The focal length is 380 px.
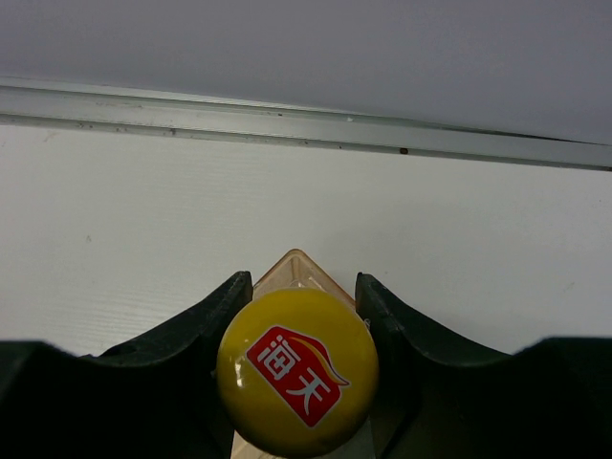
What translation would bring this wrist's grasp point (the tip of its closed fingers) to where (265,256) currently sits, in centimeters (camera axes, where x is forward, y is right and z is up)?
(12.8, -2.7, 0.0)

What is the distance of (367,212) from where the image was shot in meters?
0.289

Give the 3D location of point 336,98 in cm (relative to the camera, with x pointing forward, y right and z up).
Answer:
(31.1, 2.8, 10.7)

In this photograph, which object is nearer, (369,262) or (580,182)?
(369,262)

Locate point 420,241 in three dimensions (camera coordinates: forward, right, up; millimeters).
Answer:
(282, 88, -10)

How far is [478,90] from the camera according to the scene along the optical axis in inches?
11.17

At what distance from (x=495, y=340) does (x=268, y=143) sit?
22.6 centimetres

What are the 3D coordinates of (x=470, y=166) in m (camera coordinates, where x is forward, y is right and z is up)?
(0.302, 0.136, 0.049)

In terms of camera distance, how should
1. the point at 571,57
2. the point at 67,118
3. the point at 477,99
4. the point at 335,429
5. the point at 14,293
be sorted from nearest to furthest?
the point at 335,429
the point at 571,57
the point at 14,293
the point at 477,99
the point at 67,118

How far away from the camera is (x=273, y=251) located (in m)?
0.278

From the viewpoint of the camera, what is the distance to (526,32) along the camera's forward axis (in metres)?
0.230

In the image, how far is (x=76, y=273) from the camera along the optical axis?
271 mm

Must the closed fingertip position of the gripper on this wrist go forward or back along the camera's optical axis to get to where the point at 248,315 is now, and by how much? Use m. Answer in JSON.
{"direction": "back", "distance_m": 0.069}

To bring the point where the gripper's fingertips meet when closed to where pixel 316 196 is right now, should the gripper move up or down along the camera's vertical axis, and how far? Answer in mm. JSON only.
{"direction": "up", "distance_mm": 45}

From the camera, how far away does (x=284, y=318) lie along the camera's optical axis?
0.253 feet

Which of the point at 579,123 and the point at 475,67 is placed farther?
the point at 579,123

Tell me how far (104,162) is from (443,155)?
0.910ft

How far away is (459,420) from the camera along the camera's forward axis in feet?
0.174

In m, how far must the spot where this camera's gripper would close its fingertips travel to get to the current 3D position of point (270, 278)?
0.059

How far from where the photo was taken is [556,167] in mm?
303

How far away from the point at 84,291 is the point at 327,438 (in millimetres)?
254

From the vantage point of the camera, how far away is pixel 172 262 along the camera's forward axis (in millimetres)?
275

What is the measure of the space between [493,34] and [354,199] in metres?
0.140

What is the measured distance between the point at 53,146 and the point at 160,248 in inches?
5.10

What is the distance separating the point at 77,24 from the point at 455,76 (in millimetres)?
268

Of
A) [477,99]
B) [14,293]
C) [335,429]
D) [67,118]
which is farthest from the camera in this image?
[67,118]
